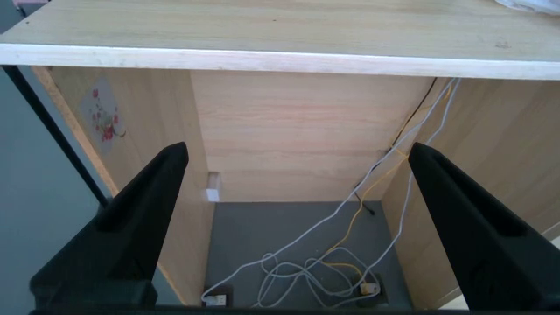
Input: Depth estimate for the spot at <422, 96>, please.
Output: Approximately 864 millimeters.
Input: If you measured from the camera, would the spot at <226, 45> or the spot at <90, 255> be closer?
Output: The spot at <90, 255>.
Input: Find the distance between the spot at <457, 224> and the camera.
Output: Approximately 98 millimeters.
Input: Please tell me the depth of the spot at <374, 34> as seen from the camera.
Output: Approximately 273 millimeters.
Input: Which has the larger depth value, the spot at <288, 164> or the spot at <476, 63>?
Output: The spot at <288, 164>.
